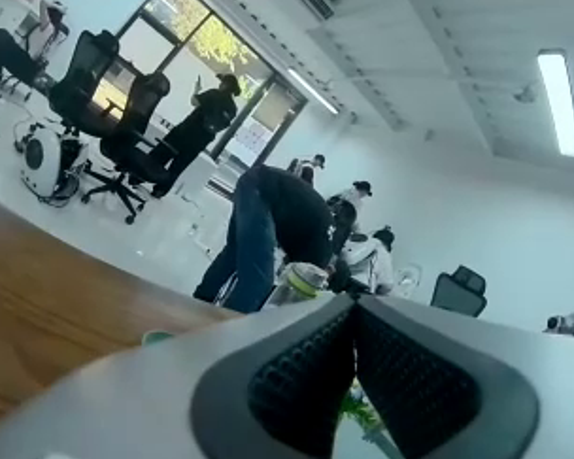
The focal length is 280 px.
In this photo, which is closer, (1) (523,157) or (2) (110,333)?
(2) (110,333)

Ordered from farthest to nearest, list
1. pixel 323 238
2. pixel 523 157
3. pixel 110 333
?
pixel 523 157
pixel 323 238
pixel 110 333

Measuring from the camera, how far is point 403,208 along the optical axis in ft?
12.322

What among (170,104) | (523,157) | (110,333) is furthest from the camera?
(170,104)

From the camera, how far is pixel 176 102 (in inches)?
184.13

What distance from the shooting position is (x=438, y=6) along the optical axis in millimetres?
1657

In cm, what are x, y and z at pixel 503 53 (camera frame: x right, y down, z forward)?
(179.4, -142.2, 163.5)

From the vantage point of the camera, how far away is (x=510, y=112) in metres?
2.230

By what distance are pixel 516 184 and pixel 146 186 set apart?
170.42 inches

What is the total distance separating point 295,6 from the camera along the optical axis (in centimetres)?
247.3

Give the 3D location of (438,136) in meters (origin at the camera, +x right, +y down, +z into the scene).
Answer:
(2.256, -1.327, 3.686)

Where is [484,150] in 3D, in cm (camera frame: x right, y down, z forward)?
(257.9, -95.3, 306.4)

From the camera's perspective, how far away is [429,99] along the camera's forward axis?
3.127 metres

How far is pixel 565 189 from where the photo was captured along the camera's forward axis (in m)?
2.159

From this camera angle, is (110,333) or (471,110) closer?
(110,333)

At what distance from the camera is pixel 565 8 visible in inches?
35.03

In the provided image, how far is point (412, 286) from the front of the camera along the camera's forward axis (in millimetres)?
3234

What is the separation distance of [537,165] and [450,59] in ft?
5.716

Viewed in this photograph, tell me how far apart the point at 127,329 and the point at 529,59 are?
2.809m

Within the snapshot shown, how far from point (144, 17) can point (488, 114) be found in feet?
17.824

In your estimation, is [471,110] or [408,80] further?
[408,80]

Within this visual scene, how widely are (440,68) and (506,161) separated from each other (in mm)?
1485

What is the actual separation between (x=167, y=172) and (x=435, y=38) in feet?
8.779
